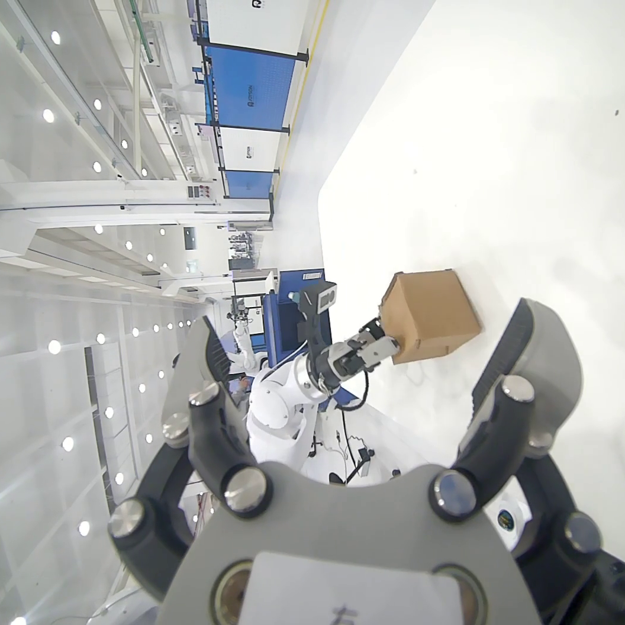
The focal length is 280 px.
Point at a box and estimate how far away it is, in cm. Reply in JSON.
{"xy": [425, 309], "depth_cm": 32.9}
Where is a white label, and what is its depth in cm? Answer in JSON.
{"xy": [288, 589], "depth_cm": 4.3}
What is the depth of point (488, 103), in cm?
29.7
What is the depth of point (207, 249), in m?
5.89
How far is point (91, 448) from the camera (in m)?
3.84
